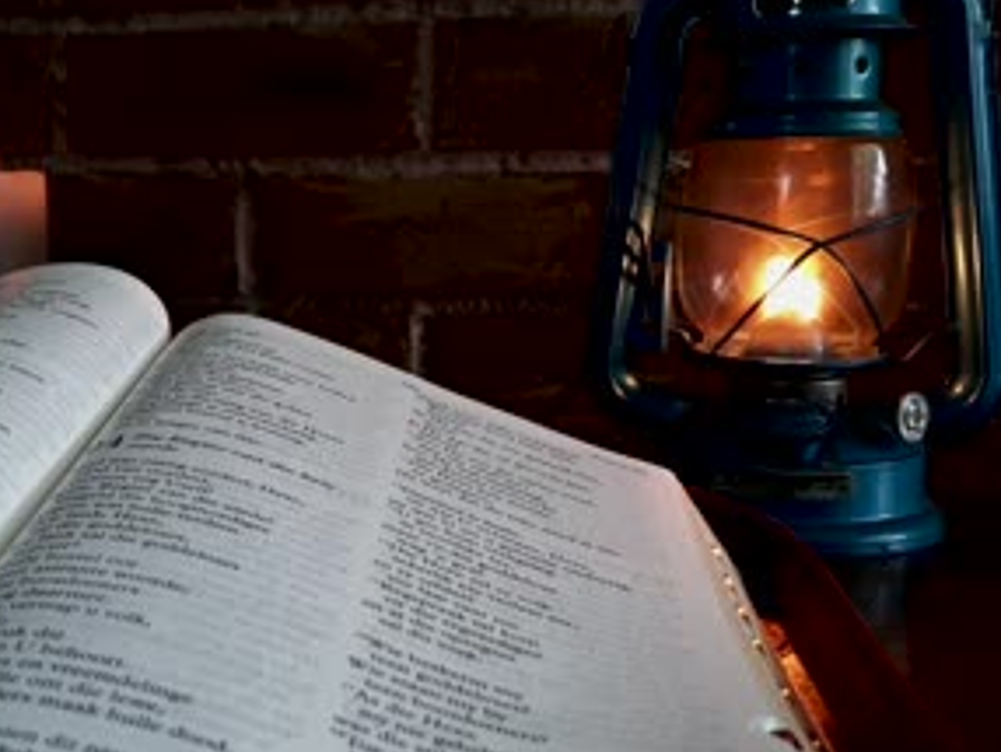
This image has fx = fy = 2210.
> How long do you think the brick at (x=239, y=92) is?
0.19m.
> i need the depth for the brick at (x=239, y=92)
1.21m.
